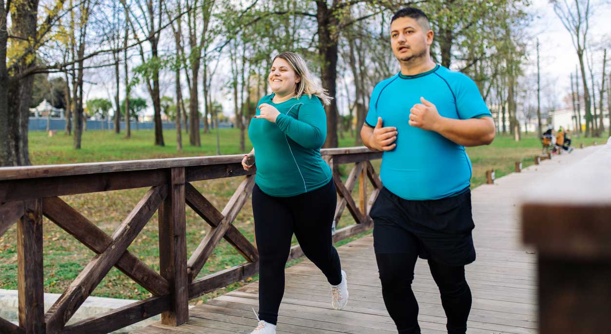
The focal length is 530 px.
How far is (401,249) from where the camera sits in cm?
259

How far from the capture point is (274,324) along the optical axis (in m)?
3.19

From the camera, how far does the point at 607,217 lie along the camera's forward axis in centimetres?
57

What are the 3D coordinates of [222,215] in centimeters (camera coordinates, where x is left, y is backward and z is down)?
(67, -429, 39)

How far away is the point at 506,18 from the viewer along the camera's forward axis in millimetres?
15516

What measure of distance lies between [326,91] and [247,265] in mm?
1782

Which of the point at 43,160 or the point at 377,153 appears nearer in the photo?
the point at 377,153

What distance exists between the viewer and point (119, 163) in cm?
319

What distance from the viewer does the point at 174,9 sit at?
44.5 feet

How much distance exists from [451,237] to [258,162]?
1.32 meters

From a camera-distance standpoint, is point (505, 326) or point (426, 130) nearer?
point (426, 130)

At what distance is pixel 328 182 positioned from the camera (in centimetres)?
349

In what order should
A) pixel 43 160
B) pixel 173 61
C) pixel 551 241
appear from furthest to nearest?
1. pixel 43 160
2. pixel 173 61
3. pixel 551 241

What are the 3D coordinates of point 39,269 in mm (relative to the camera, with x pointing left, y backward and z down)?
(1393, -2791, 537)

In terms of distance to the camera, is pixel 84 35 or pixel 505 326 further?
pixel 84 35

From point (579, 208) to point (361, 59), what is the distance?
1339 inches

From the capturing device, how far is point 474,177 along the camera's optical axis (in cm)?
1709

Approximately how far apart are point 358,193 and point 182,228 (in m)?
11.8

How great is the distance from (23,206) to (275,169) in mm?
1376

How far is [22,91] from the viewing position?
13.0 m

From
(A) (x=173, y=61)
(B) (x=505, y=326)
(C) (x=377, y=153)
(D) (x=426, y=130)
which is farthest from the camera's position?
(A) (x=173, y=61)

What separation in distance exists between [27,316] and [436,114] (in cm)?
229

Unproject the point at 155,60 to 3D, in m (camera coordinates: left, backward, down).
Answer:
(3.79, -13.47, -2.68)
